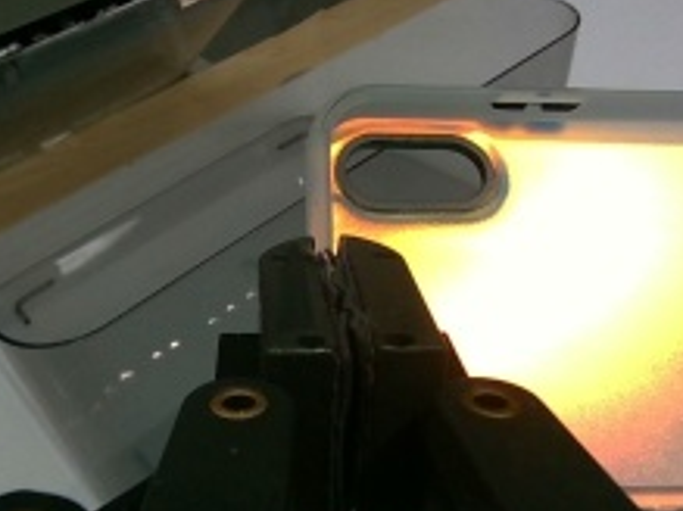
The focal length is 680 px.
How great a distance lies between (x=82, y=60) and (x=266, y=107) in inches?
4.82

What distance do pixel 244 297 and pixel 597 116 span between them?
103 mm

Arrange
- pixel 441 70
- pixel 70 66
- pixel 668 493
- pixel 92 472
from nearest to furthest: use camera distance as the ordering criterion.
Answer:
pixel 668 493, pixel 92 472, pixel 70 66, pixel 441 70

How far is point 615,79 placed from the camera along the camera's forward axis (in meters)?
0.415

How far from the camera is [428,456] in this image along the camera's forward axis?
73 mm

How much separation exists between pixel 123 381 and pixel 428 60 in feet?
0.732

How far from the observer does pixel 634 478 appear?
3.84 inches

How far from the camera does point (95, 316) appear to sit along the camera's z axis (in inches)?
11.55

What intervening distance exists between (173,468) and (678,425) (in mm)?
75

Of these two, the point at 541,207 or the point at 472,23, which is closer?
the point at 541,207

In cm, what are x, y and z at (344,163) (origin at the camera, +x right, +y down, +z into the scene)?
(0.0, -1.5, 11.2)

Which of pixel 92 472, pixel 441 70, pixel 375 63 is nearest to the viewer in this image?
pixel 92 472

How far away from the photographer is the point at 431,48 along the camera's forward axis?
1.060 feet

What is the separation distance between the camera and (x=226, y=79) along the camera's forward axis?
14.35 inches

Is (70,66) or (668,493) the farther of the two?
(70,66)

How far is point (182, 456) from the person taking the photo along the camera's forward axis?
2.38 inches

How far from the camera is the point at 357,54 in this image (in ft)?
1.187

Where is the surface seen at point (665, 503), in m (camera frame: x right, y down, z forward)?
(0.044, 0.034, 0.096)

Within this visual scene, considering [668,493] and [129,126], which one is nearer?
[668,493]

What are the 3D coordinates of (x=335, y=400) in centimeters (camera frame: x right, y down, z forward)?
(-0.1, 1.7, 7.8)

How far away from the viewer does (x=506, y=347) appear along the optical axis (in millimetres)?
103

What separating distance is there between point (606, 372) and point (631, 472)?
0.046ft

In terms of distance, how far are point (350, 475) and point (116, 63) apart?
0.279m
